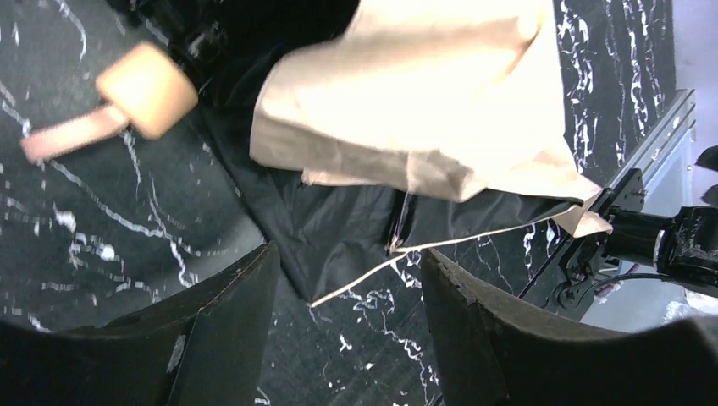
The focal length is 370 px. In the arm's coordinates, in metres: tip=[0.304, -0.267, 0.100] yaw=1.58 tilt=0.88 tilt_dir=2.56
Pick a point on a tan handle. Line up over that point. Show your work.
Tan handle: at (148, 79)
Spot straight below the gripper: (269, 215)
Offset right in the image ≈ -0.064 m
Offset up in the image ≈ 0.064 m
Image right, in the arm's axes = (cos(yaw), sin(yaw)) = (cos(1.58), sin(1.58)) = (-0.009, 1.000)
Image up, in the arm's axes = (-sin(yaw), cos(yaw)) = (-1.000, -0.009)
Move = offset right * image right + offset up * image up = -0.064 * (-0.009, 1.000) + 0.064 * (-1.000, -0.009) = (-0.063, -0.065) m
Target = tip + move = (0.304, -0.267) + (-0.063, -0.065) = (0.241, -0.332) m
Distance to move = sqrt((-0.063)^2 + (-0.065)^2) = 0.091 m
Already lined up (within 0.02 m)? 0.091 >= 0.02, so no
